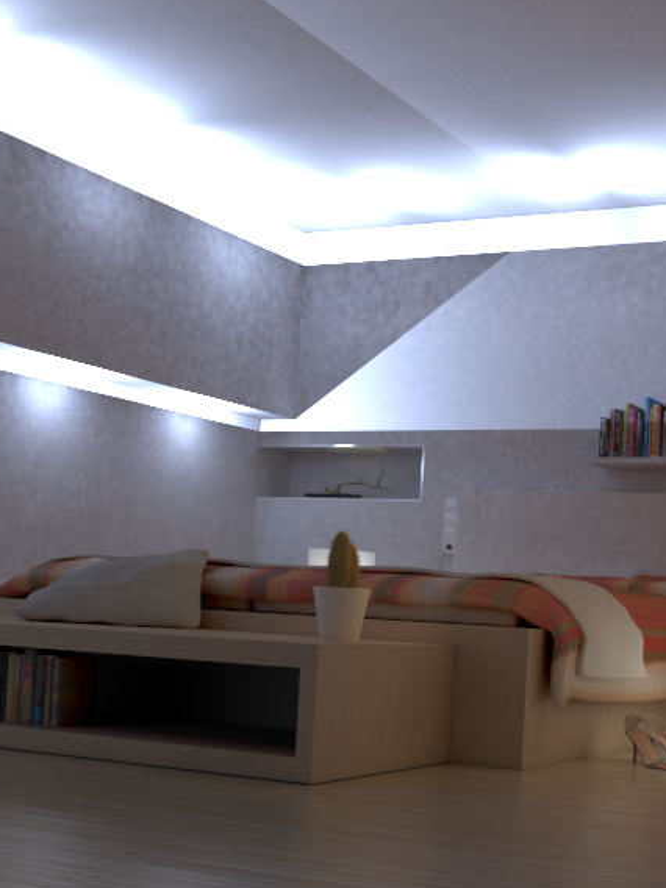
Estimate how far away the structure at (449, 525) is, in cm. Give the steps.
Edges: (451, 495), (447, 554)
True size ≈ 30.2 cm
Apparent size = √((451 - 447)² + (554 - 495)²) = 59 px
Focal length ≈ 1390 px
Distance = focal length · true size / apparent size = 1390 · 30.2 / 59 = 711.5 cm
